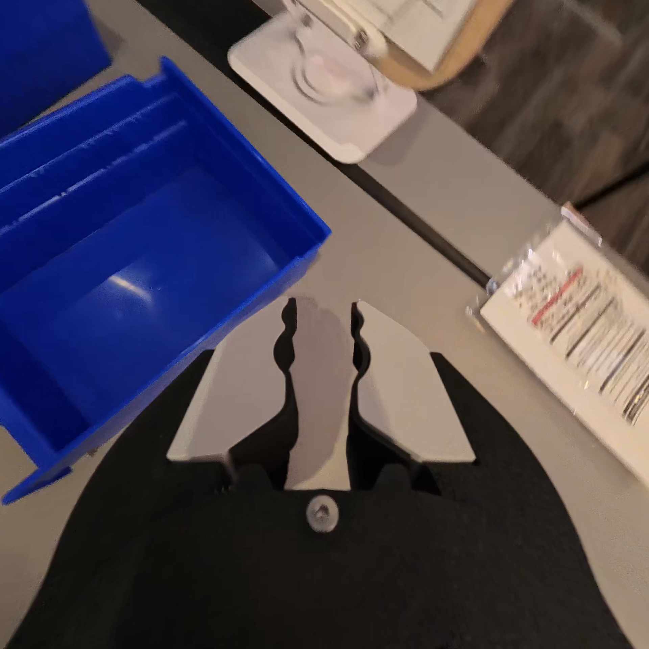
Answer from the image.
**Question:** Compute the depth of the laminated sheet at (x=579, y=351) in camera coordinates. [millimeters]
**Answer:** 344 millimeters.

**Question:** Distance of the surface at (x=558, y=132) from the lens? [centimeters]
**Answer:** 138.1 centimeters.

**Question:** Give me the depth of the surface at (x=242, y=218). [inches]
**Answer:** 12.6 inches.

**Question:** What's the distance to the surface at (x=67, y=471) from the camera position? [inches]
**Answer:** 9.0 inches.

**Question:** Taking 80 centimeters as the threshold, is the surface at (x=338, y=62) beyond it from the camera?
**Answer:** No.

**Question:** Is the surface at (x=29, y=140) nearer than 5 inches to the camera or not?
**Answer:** No.

